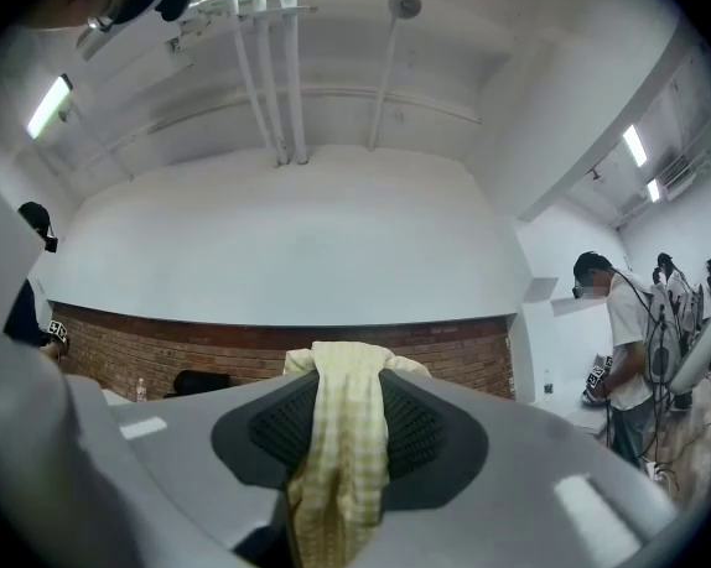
### Report the depth value at the spot at pixel <337, 265>.
A) 809 millimetres
B) 1158 millimetres
B

### Is the spot at pixel <327, 286> at less than 2000 millimetres from the camera?
A) No
B) Yes
B

### Estimate the real-world distance between the spot at pixel <529, 255> and the spot at pixel <354, 292>.
A) 787 millimetres
B) 1341 millimetres
B

